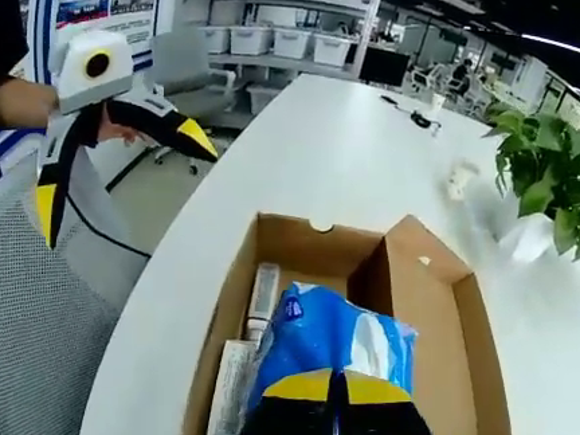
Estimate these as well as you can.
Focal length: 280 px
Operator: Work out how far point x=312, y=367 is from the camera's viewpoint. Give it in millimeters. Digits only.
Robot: 116
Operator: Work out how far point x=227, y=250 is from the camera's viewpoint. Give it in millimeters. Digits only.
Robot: 396
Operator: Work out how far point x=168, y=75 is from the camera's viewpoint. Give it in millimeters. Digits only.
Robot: 1739
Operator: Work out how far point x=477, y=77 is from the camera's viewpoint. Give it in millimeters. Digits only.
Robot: 4286
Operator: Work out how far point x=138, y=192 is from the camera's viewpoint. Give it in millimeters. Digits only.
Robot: 1698
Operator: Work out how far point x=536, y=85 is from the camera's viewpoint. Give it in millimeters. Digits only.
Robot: 3875
